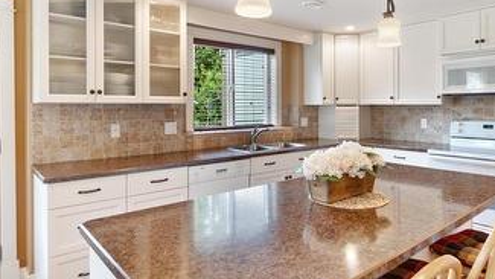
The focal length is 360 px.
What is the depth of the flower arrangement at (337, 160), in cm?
154.1
